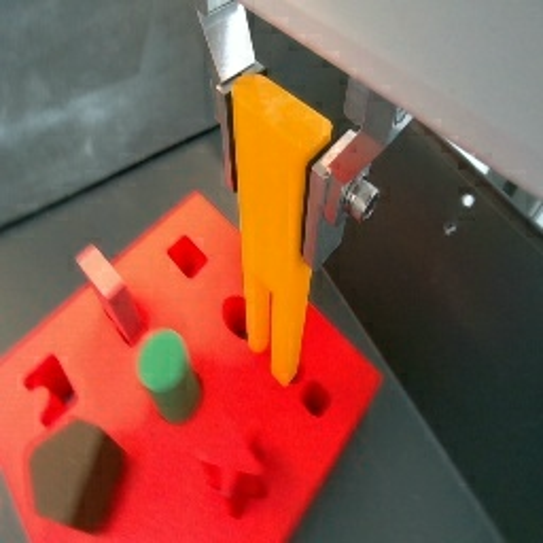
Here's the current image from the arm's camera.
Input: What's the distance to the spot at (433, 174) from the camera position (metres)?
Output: 0.248 metres
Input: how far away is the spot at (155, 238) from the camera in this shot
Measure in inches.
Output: 12.8 inches
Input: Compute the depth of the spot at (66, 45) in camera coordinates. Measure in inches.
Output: 16.1 inches
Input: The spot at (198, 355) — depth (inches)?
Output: 10.6 inches
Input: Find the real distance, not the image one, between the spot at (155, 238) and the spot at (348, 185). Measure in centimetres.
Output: 25.4 centimetres
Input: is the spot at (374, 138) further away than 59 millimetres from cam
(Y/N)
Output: Y
